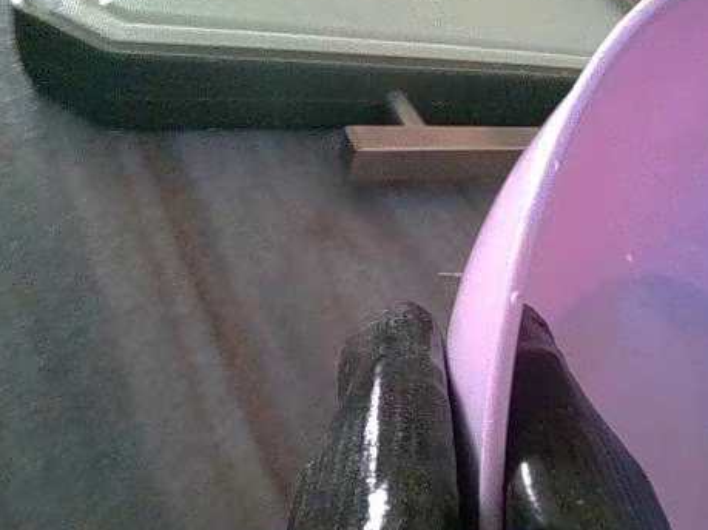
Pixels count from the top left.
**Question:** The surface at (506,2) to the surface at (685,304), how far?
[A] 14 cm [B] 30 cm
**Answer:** [A] 14 cm

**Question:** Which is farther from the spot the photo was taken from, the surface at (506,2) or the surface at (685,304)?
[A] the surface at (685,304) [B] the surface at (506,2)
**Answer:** [B] the surface at (506,2)

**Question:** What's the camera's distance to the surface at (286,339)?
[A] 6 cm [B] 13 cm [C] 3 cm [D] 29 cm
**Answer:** [B] 13 cm

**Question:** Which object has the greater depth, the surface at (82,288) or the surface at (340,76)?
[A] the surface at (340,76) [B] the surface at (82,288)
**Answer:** [A] the surface at (340,76)

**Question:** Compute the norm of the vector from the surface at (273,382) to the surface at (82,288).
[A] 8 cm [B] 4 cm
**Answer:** [B] 4 cm

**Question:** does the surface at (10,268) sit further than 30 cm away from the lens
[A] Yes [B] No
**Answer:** [B] No

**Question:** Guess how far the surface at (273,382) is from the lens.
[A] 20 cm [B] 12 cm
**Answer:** [B] 12 cm

